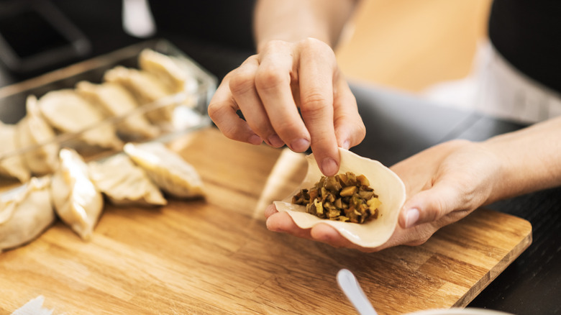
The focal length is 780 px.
Between the chopped mushroom filling at (340,198) and the spot at pixel (109,131), the greater distance from the camera belongs to the spot at pixel (109,131).
Seen from the camera, the spot at pixel (296,269) lies at a depth of 58.1 cm.
The distance of the chopped mushroom filling at (340,198) from the dumpling wrapper at (381,188) is about 3.0 cm.
Relative to the camera, the dumpling wrapper at (381,188) sits at a depth of 55.3 cm.
